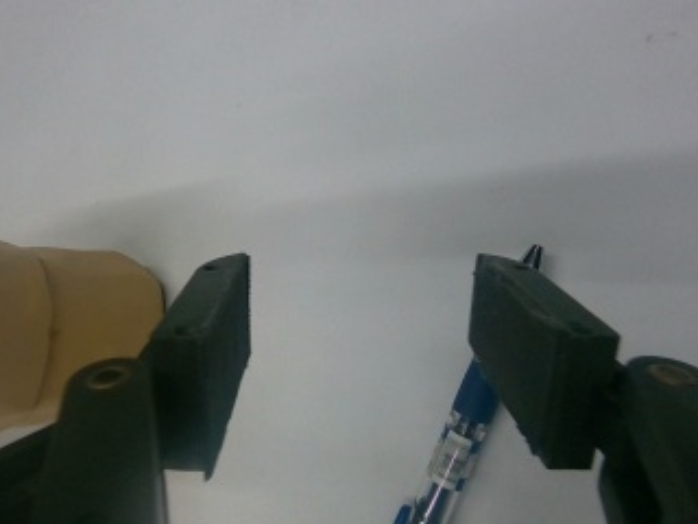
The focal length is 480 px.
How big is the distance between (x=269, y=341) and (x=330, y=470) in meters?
0.052

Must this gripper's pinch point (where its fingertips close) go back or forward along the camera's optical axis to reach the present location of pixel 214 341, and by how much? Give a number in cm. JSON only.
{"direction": "back", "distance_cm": 3.7}

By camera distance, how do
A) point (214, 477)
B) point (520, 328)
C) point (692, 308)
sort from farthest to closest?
point (214, 477)
point (692, 308)
point (520, 328)

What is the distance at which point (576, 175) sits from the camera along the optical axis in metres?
0.146

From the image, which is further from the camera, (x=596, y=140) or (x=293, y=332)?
(x=293, y=332)

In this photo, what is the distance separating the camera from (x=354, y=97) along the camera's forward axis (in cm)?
17.9

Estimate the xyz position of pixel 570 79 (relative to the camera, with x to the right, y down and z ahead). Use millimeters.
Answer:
(68, -56, 149)

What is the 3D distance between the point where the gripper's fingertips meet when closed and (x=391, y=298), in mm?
54

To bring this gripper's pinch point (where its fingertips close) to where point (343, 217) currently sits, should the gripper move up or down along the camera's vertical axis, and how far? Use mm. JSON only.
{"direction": "up", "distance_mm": 23}

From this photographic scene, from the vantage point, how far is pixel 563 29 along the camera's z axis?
15.1 centimetres

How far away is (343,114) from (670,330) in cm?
12.5

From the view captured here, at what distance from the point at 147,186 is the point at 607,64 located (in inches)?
7.50

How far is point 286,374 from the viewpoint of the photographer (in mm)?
178

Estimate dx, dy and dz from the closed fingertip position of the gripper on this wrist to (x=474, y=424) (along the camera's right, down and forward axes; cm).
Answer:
(3.4, 4.1, 2.7)

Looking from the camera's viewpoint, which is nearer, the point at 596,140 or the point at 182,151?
the point at 596,140

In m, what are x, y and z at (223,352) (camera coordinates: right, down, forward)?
(-0.022, 0.016, 0.081)

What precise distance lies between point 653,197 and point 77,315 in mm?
189

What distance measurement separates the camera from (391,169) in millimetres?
170

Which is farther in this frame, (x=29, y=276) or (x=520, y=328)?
(x=29, y=276)

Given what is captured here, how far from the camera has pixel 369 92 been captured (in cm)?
17.7

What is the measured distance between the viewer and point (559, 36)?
5.97 inches

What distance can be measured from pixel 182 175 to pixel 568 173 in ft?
0.514

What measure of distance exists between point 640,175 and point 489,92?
2.04 inches

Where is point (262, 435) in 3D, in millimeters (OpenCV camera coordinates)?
(-33, 66, 179)

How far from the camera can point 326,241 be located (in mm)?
178

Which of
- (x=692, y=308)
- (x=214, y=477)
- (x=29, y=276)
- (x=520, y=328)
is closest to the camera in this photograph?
(x=520, y=328)

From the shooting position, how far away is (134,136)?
22.9cm
